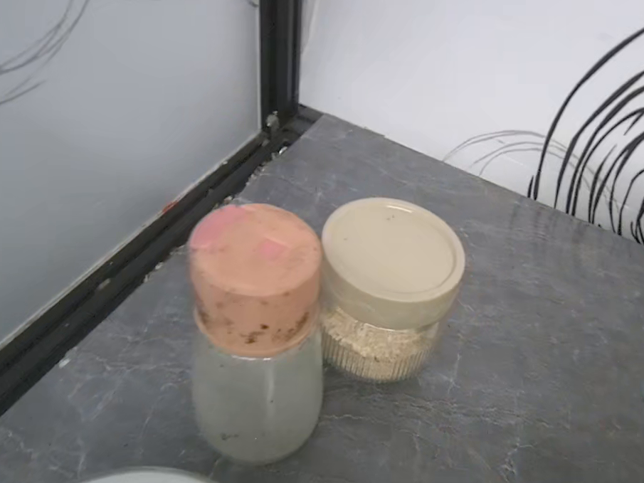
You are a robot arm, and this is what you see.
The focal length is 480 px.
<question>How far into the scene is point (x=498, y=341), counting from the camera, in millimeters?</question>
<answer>309 mm.</answer>
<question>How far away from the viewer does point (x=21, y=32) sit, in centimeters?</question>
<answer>29.6 cm.</answer>
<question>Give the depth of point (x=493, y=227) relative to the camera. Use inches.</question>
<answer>15.6 in.</answer>
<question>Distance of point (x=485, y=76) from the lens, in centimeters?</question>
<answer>45.0 cm.</answer>
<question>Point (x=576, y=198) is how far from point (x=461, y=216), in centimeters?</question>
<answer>14.5 cm.</answer>
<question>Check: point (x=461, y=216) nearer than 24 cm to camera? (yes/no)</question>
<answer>No.</answer>
